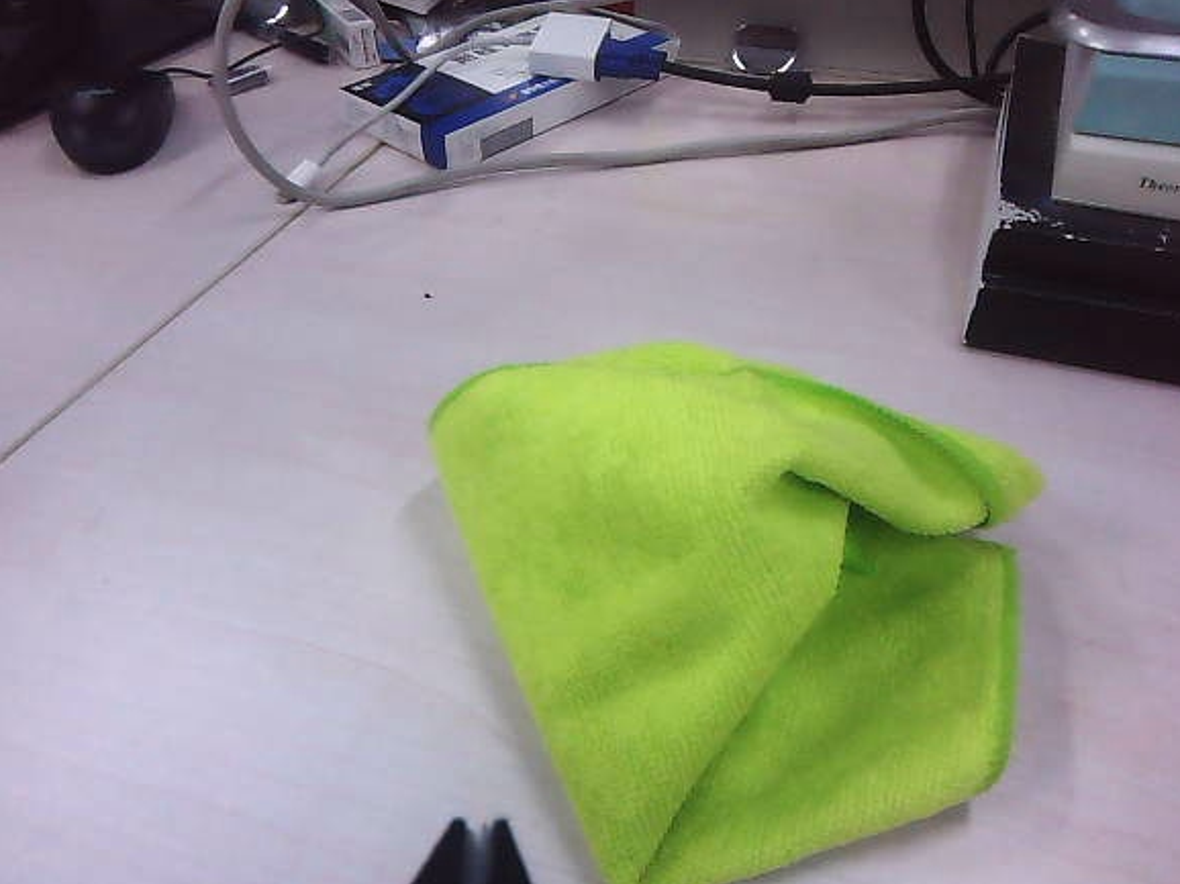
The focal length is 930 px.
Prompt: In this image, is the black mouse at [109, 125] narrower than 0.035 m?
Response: no

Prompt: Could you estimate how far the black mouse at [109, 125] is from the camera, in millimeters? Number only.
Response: 508

